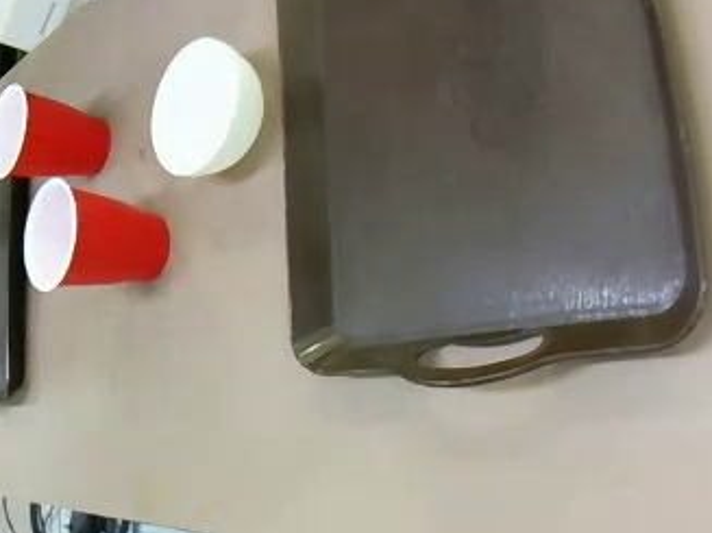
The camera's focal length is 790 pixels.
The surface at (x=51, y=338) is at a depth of 84.9 cm.
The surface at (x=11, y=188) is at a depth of 92.0 cm.
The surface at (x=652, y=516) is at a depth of 38.5 cm.
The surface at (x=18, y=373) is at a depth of 87.9 cm.
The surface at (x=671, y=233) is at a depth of 39.6 cm.
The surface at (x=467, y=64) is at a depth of 49.3 cm.
